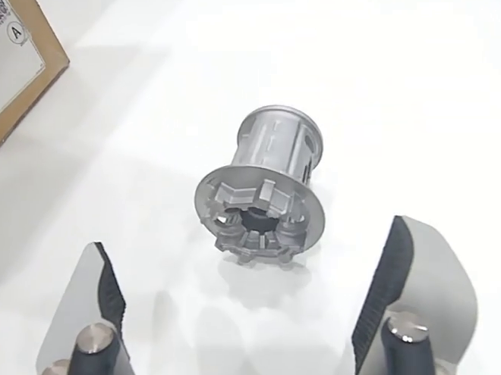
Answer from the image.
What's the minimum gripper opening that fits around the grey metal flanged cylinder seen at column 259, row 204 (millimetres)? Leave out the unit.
48
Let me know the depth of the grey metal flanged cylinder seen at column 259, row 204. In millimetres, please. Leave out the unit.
149
